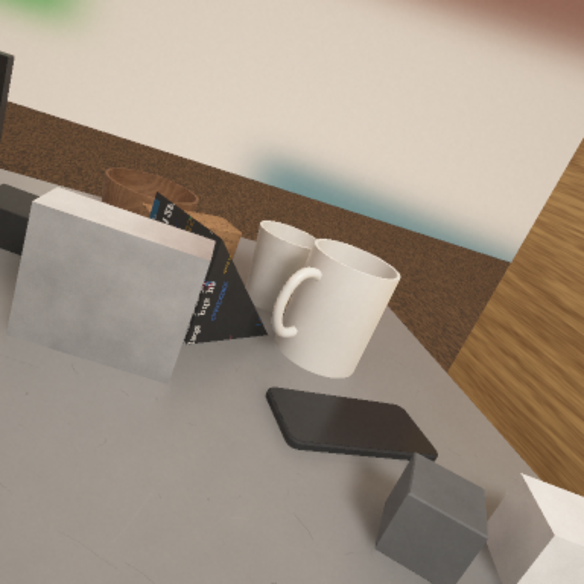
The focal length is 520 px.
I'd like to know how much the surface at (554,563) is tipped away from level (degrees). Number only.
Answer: 90
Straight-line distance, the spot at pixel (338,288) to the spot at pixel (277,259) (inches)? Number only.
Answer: 4.5
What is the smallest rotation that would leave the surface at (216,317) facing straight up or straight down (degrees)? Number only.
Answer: 90
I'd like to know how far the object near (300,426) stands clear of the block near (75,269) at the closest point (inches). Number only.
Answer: 3.2
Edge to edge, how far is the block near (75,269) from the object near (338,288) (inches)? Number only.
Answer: 3.3
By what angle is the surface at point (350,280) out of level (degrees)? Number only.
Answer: 90
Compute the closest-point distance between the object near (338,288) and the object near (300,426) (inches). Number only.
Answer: 1.6
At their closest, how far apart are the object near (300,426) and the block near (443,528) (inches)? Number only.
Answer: 1.8
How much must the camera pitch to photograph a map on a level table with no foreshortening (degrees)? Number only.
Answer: 71
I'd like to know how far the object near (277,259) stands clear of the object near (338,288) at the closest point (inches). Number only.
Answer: 1.0
